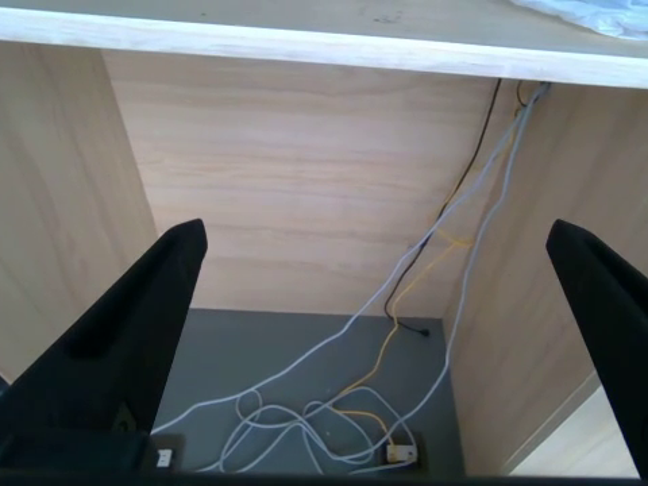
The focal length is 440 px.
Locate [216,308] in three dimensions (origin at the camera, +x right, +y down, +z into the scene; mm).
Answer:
(-295, 186, 1286)

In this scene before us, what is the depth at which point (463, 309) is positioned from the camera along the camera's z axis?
3.575ft

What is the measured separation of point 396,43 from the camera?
26.0cm

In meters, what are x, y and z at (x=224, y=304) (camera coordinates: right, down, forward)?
(-0.269, 0.172, 1.271)

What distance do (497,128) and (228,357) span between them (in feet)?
2.771

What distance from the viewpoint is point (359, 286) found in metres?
1.193

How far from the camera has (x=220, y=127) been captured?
34.76 inches

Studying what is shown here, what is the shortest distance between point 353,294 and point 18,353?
755mm

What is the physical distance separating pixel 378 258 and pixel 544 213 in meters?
0.453

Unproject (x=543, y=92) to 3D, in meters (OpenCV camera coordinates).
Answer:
(0.372, -0.254, 0.759)

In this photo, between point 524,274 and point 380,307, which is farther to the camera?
point 380,307

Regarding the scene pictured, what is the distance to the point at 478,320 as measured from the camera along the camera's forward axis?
99.5cm

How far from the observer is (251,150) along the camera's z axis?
3.008 feet

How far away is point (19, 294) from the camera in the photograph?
64.1 centimetres

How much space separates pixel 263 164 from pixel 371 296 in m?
0.482

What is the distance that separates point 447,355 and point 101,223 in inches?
34.38

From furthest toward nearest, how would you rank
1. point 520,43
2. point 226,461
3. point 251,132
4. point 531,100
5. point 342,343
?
point 342,343, point 226,461, point 251,132, point 531,100, point 520,43

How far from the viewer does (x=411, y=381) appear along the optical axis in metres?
1.158

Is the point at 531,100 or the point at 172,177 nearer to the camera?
the point at 531,100

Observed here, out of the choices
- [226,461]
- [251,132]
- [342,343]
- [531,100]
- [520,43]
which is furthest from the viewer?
[342,343]

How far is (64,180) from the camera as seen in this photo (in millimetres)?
717

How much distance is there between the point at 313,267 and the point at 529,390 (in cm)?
57.8

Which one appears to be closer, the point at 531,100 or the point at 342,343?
the point at 531,100
